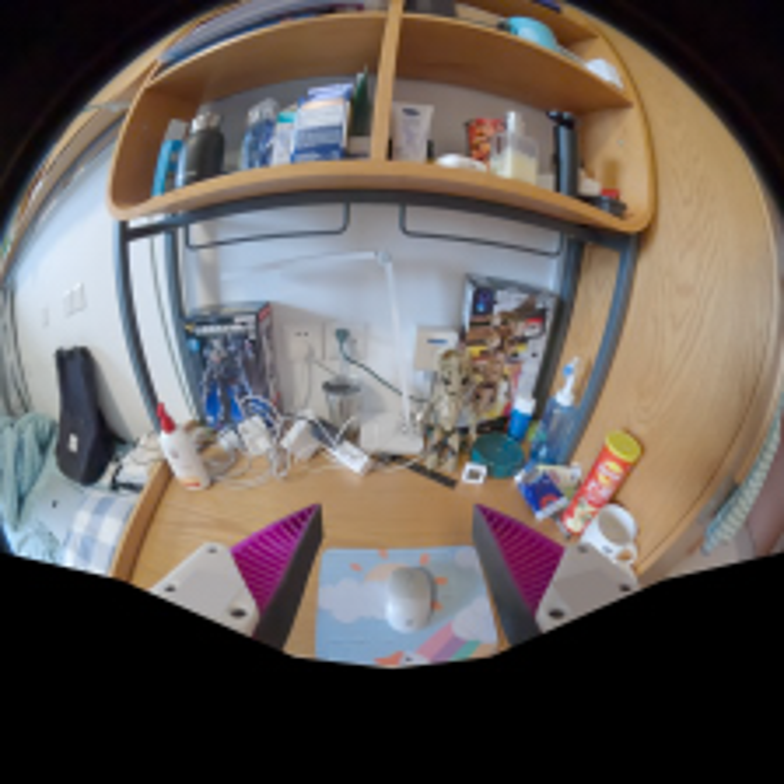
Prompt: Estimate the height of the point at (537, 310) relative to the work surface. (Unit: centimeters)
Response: 32.5 cm.

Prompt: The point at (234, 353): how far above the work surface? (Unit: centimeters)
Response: 21.8 cm.

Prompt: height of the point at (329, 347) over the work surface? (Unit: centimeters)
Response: 19.6 cm.

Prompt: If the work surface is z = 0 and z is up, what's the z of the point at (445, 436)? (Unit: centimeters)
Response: 6.7 cm.

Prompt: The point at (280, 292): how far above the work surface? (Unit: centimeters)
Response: 32.2 cm.

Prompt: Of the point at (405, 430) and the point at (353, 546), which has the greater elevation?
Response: The point at (405, 430).

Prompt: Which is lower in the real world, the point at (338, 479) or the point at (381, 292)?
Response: The point at (338, 479).

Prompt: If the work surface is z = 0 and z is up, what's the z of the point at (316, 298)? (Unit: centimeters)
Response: 30.6 cm.

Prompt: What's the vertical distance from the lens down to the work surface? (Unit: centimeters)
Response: 47.1 cm.

